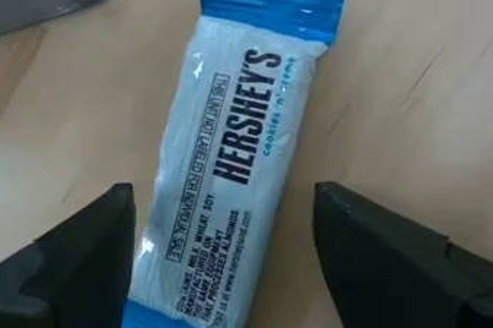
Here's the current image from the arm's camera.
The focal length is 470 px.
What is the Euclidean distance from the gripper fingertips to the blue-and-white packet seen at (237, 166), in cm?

1.7

